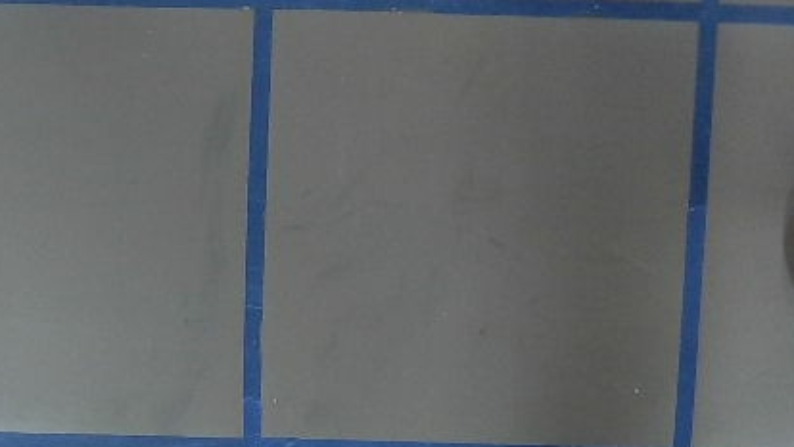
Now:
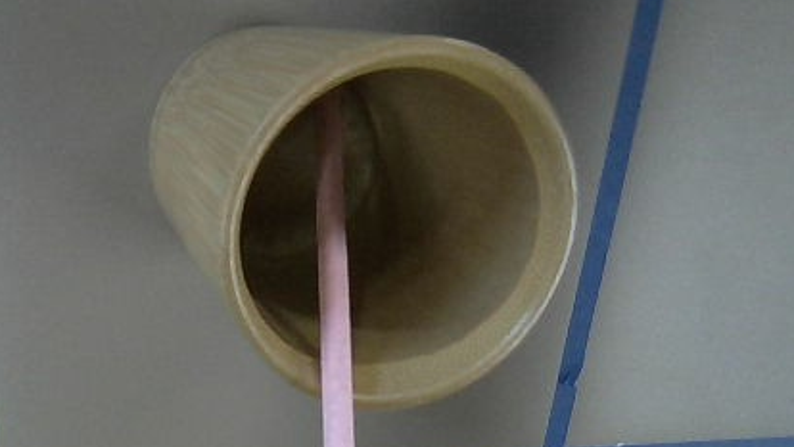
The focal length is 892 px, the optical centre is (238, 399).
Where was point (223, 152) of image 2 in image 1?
out of view
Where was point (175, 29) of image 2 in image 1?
out of view
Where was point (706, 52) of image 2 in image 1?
out of view
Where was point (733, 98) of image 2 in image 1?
out of view
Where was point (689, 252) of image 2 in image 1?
out of view
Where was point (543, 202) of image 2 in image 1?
out of view
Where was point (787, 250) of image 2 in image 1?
out of view
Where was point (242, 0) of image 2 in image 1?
out of view
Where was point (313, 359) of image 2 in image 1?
out of view
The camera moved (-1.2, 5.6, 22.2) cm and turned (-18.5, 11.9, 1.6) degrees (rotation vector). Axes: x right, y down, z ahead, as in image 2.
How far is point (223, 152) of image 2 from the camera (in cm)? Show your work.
In image 1: out of view, so can't triangulate
Estimated depth ≈ 19.5 cm
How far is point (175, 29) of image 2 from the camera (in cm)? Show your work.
In image 1: out of view, so can't triangulate
Estimated depth ≈ 28.6 cm
